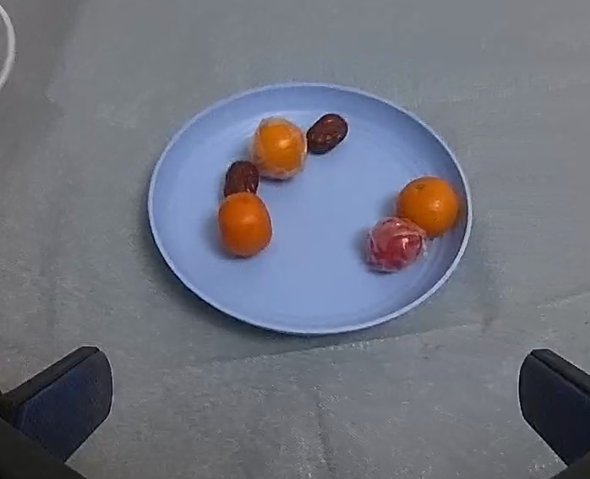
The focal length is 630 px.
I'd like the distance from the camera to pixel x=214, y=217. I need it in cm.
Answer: about 38.7 centimetres
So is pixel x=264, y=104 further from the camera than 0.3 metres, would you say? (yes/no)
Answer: yes
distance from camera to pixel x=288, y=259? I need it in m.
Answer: about 0.376 metres
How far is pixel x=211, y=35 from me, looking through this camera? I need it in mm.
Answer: about 513 millimetres
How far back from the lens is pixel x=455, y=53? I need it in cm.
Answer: about 50.1 centimetres
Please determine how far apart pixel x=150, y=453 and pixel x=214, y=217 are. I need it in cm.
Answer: about 15.0 centimetres
